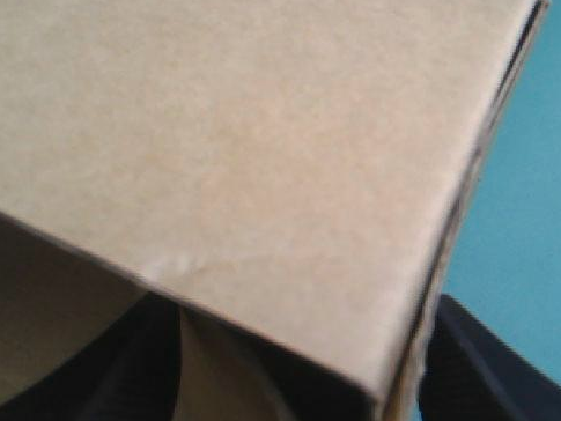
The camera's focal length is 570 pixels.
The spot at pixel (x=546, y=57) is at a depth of 33.4 centimeters.
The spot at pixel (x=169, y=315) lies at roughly 11.2 centimeters from the camera.
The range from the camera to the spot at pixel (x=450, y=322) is 10.4 centimeters.
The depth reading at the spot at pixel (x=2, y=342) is 27.1 centimeters.
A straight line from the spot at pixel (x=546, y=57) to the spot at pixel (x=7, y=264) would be 32.0 centimeters long.
